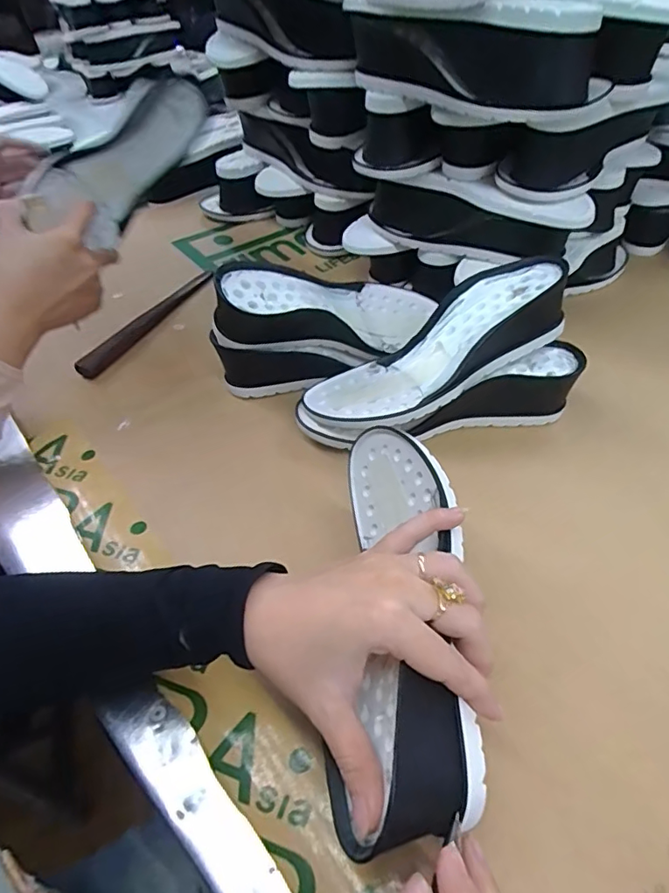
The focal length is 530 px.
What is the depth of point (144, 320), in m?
0.597
